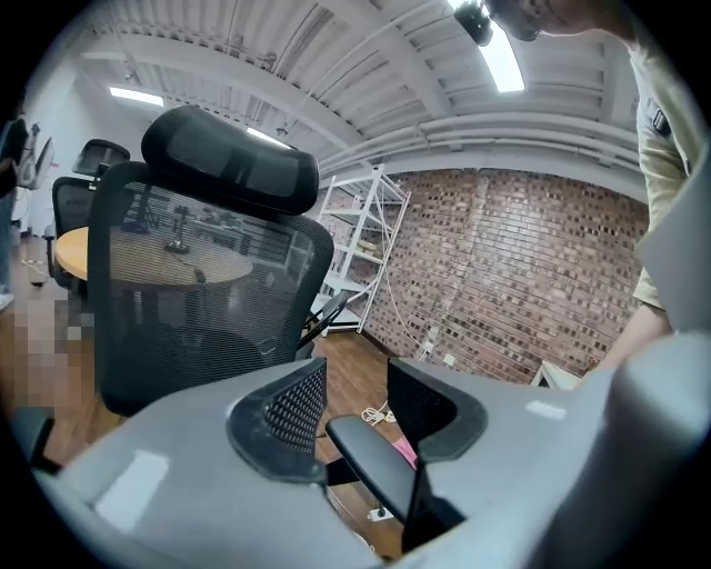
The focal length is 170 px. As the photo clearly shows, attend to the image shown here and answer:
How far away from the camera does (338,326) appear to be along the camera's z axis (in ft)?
6.51

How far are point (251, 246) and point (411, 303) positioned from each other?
1.74 meters

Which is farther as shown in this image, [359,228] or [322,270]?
[359,228]

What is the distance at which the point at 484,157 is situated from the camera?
4.486 ft

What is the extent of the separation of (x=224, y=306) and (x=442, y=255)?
180.4 centimetres

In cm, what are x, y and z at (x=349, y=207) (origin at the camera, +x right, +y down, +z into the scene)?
(-17.0, -132.1, 294.3)

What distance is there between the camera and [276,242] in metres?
0.32

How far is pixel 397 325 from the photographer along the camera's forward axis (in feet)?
6.16

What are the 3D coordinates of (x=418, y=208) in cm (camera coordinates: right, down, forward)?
(73.6, -87.3, 191.9)

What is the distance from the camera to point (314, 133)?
8.334ft

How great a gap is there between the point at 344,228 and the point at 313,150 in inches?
85.76

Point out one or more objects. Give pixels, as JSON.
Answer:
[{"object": "strip light", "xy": [504, 67]}]

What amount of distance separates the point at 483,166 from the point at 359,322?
7.982 ft

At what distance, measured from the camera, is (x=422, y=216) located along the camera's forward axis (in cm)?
186.5

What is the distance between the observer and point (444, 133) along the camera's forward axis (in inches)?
53.51

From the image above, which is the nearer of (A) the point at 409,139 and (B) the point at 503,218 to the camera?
(B) the point at 503,218

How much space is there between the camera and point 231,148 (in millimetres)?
217

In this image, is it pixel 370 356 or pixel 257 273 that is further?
pixel 370 356
